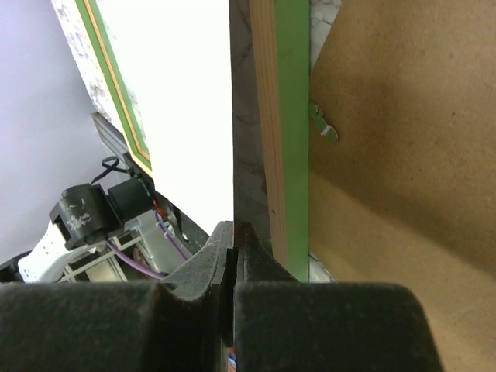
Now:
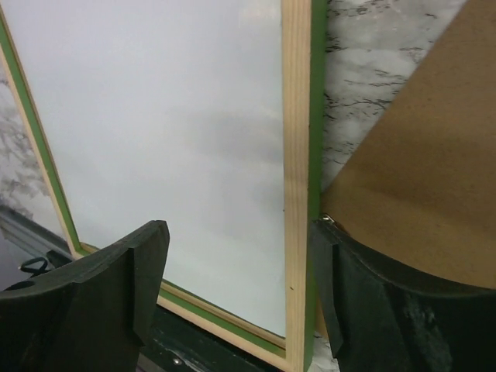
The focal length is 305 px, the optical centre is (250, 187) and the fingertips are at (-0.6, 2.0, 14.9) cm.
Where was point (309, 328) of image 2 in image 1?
[298, 245]
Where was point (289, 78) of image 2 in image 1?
out of view
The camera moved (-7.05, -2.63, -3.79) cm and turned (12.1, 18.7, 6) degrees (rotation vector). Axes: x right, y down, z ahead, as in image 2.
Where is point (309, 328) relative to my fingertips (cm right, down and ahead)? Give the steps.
Same point in image 1: (298, 245)
Lens distortion: small
With the camera's turn undone = (298, 245) rotated by (-12.1, -18.7, -6) degrees = (207, 316)
Disparity in x = 207 - 309 = -102 px
Pixels from centre = 207 - 250 = -43 px
Depth = (focal length * move right - pixels from centre * move ahead) / disparity = (305 * (-7.05) - (-43) * (-3.79)) / (-102) = (-2150.25 - 162.97) / (-102) = -2313.22 / (-102) = 22.7 cm
Right of the camera = (x - centre x) * depth / focal length = (309 - 250) * 22.7 / 305 = 4.4 cm
Down from the camera = (y - centre y) * depth / focal length = (328 - 187) * 22.7 / 305 = 10.5 cm
Offset = (right, down, depth) - fingertips = (4.4, 10.5, 22.7) - (-0.6, 2.0, 14.9) = (5.0, 8.5, 7.8) cm
Between the fingers? no
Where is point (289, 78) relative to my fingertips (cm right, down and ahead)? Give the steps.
Same point in image 1: out of view, so can't triangulate
Depth by eye ≈ 15.3 cm
Right of the camera = (x - centre x) * depth / focal length = (289 - 250) * 15.3 / 305 = 2.0 cm
Down from the camera = (y - centre y) * depth / focal length = (78 - 187) * 15.3 / 305 = -5.5 cm
Offset = (right, down, depth) - fingertips = (2.0, -5.5, 15.3) - (-0.6, 2.0, 14.9) = (2.6, -7.5, 0.4) cm
Between the fingers? no
